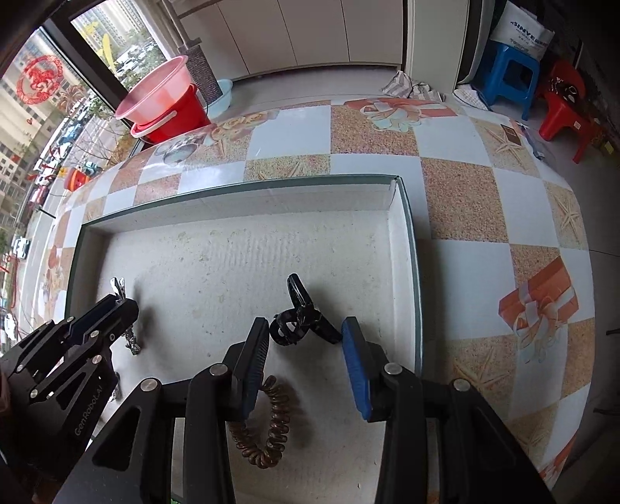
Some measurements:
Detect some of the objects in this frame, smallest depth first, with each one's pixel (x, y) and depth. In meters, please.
1. brown spiral hair tie: [269, 456], 0.095 m
2. black hair clip: [288, 327], 0.122 m
3. white cardboard box: [199, 268], 0.154 m
4. pink plastic basin: [158, 91], 0.563 m
5. red plastic bucket: [188, 114], 0.765 m

